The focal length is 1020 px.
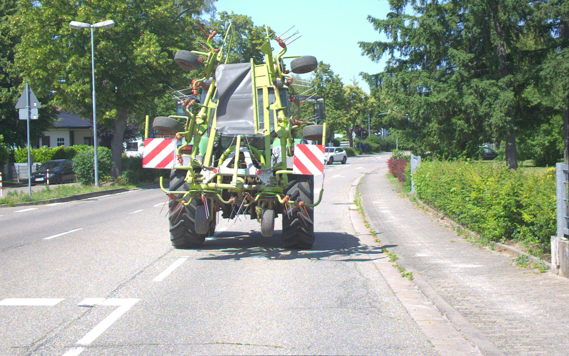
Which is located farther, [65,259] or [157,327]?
[65,259]

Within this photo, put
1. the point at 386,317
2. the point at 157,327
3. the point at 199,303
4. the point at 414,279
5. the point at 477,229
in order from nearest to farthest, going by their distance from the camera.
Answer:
the point at 157,327 < the point at 386,317 < the point at 199,303 < the point at 414,279 < the point at 477,229

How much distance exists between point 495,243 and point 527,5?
71.5ft

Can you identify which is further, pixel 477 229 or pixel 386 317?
pixel 477 229

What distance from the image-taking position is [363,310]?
1033 centimetres

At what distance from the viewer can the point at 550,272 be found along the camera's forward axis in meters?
12.3

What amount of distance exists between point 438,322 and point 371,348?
1.60 metres

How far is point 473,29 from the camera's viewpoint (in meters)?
36.4

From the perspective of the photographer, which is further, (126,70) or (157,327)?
(126,70)

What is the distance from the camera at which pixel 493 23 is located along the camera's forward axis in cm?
3966

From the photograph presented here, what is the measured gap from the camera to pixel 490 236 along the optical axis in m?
16.7

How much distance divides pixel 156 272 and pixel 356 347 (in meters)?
5.53

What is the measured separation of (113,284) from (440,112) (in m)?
24.5

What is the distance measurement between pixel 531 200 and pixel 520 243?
173 centimetres

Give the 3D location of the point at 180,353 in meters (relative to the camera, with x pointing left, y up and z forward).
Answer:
(0.79, -1.38, 7.87)

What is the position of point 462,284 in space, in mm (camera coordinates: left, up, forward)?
(-2150, -1301, 12156)

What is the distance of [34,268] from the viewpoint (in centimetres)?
1376

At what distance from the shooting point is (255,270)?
13693 mm

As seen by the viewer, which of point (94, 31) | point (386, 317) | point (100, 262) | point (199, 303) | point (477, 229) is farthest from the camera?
point (94, 31)

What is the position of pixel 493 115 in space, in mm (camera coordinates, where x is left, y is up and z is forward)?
(-7562, 2085, 36344)

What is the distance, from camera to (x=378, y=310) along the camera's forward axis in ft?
33.7

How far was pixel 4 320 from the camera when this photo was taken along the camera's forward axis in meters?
9.45

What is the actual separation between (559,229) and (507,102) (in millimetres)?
23959
